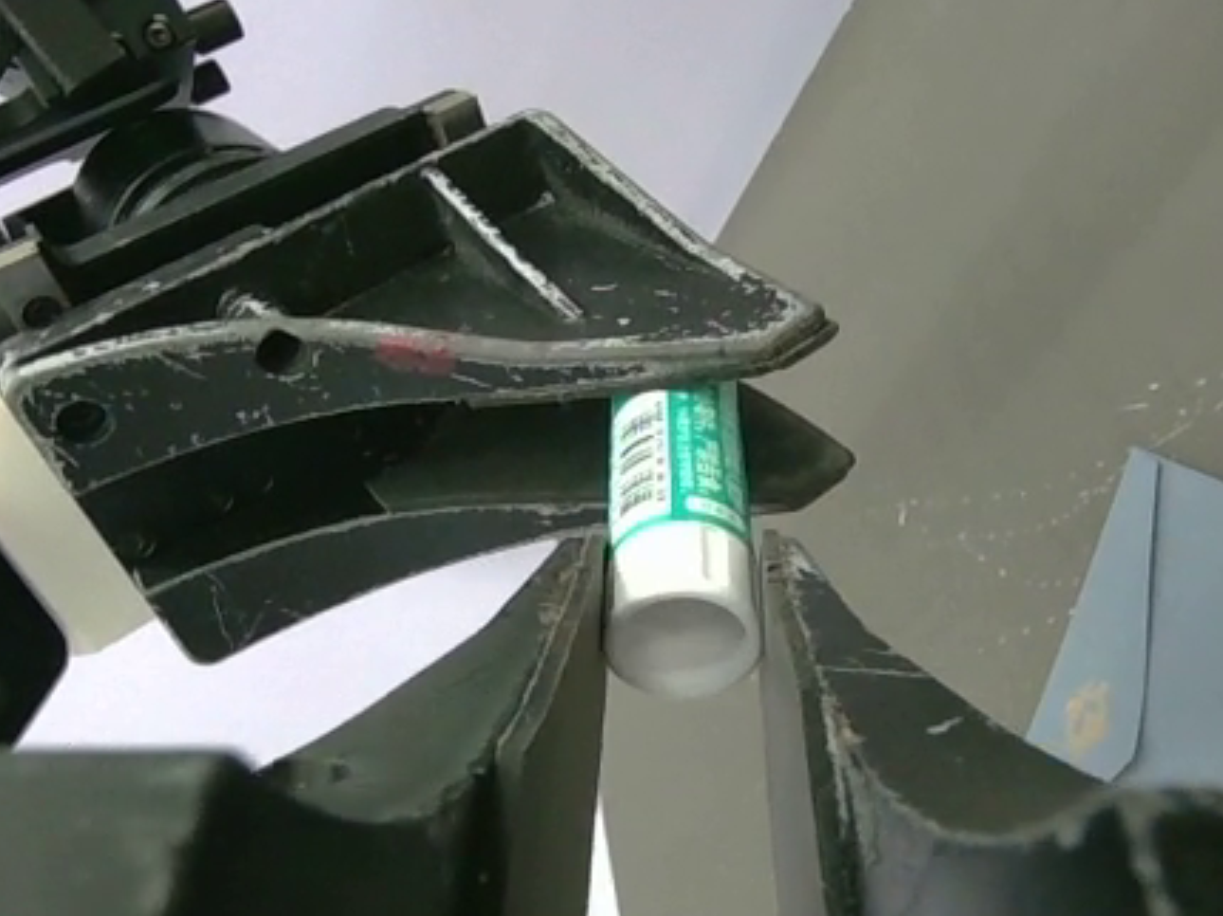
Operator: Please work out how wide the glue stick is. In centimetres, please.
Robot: 1.7 centimetres
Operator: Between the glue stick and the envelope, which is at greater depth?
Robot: The envelope
